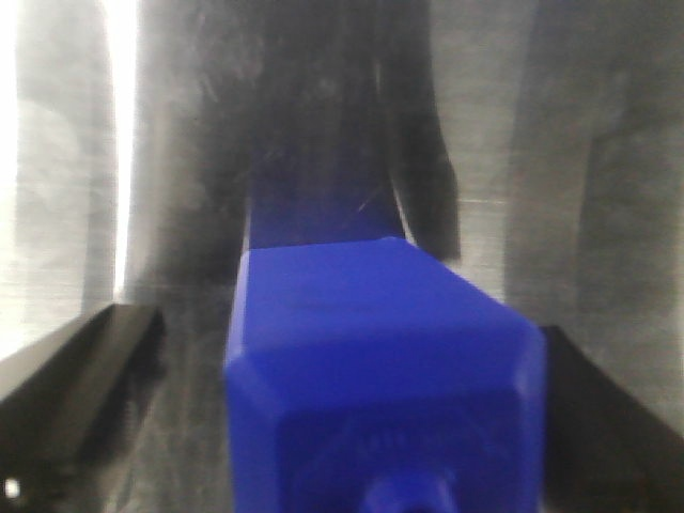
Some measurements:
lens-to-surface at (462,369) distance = 68 mm
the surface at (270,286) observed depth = 94 mm
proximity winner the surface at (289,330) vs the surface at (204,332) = The surface at (289,330)
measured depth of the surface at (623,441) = 72 mm
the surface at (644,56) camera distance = 132 mm
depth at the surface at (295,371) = 67 mm
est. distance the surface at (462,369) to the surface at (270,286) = 39 mm
